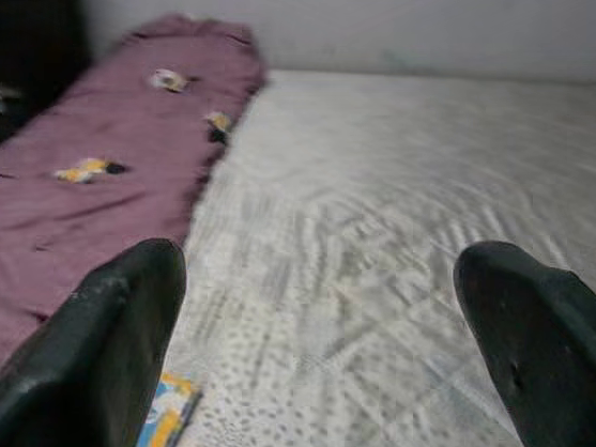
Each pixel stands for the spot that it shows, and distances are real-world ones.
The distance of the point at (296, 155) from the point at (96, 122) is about 46.5 cm.
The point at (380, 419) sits 43.1 cm from the camera.
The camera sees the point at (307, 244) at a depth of 66.4 cm.
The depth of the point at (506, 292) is 8.1 cm.
